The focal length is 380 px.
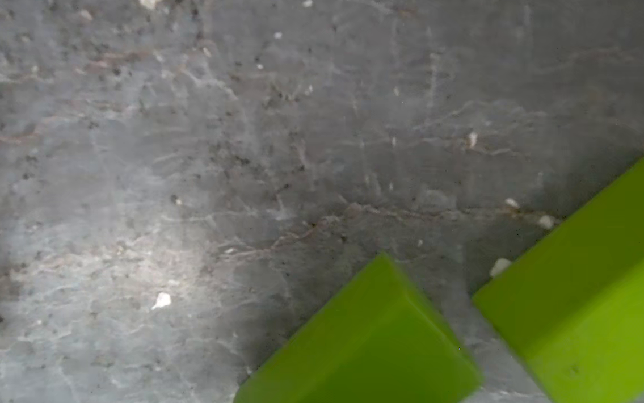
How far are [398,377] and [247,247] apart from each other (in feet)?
0.166

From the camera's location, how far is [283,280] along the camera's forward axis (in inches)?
4.21

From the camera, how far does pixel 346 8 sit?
0.094 metres

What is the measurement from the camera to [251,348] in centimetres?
11.1

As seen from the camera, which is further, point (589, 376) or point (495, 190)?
point (495, 190)

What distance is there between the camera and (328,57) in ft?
0.314

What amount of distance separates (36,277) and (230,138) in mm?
65

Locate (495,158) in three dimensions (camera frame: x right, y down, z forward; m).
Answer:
(0.046, -0.010, 0.102)

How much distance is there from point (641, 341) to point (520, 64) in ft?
0.219

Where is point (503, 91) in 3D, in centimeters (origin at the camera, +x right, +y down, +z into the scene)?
(4.6, -2.5, 9.8)

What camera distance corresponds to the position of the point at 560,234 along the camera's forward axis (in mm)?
101

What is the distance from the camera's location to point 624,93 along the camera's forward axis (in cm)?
9.9

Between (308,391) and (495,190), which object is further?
(495,190)

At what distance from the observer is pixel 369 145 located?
0.100 m

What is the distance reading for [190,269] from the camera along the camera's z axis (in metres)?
0.105

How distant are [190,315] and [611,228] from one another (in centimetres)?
11.2

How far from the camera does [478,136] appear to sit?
100 mm

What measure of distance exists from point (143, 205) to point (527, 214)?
0.104 m

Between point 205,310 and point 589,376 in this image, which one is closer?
point 589,376

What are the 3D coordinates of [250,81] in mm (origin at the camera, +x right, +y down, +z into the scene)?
(-17, -27, 97)

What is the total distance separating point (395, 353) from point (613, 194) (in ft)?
0.235
